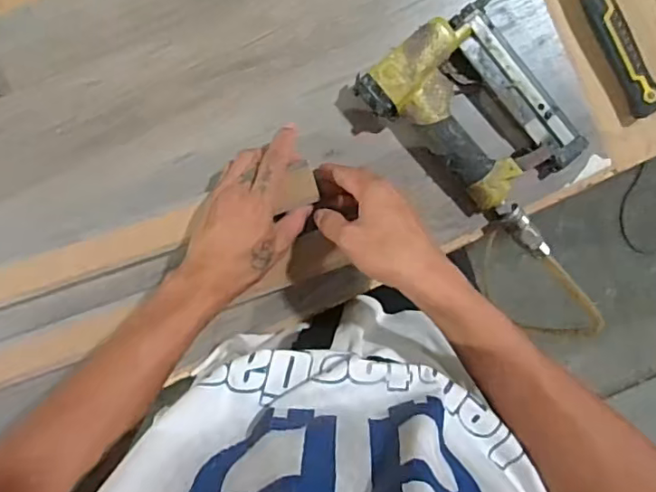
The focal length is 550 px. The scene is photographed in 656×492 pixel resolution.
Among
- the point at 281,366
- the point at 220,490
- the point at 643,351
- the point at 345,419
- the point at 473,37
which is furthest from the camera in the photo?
the point at 643,351

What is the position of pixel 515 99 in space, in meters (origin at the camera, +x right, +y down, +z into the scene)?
(0.178, -0.141, 0.498)

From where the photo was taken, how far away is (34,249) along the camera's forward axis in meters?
0.521

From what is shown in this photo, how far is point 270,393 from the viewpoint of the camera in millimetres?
392

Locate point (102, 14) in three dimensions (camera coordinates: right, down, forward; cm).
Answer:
(-21.0, -21.8, 49.2)

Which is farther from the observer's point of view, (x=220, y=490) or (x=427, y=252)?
(x=427, y=252)

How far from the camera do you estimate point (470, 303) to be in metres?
0.391

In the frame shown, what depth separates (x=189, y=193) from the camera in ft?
1.714

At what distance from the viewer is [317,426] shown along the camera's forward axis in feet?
1.142

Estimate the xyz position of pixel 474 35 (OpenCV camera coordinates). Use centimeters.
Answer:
(13.6, -19.6, 48.2)

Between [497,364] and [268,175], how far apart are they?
0.227m

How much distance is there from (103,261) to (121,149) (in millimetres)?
107

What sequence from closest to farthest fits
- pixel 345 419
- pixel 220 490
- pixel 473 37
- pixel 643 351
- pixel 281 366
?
pixel 220 490 → pixel 345 419 → pixel 281 366 → pixel 473 37 → pixel 643 351

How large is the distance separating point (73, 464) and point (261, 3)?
40.4 cm

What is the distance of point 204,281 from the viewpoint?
1.465 feet

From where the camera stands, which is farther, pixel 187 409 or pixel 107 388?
pixel 107 388

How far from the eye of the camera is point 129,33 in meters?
0.496

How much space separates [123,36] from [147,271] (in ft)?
0.731

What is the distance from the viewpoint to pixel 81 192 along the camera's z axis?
51.6cm

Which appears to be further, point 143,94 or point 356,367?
point 143,94

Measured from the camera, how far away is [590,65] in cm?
51.8

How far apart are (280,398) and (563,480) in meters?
0.202

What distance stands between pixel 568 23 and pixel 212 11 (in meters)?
0.349
